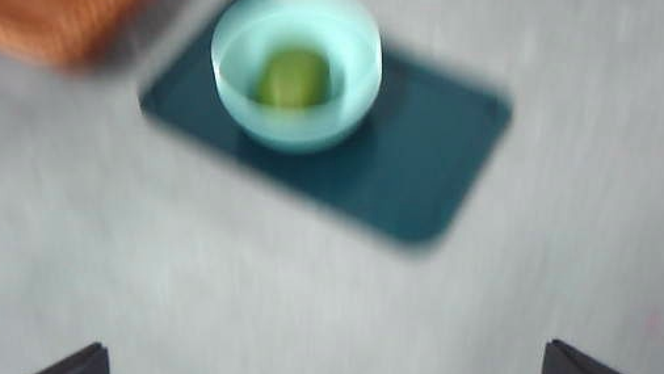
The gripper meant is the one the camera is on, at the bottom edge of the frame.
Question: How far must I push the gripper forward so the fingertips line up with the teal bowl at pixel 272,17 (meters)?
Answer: 0.360 m.

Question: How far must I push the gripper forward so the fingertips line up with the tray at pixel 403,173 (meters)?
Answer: 0.319 m.

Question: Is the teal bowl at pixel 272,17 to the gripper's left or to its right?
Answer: Left.

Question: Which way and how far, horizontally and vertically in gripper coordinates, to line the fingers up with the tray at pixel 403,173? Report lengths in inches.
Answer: 2.3 in to the right, then 2.2 in down.

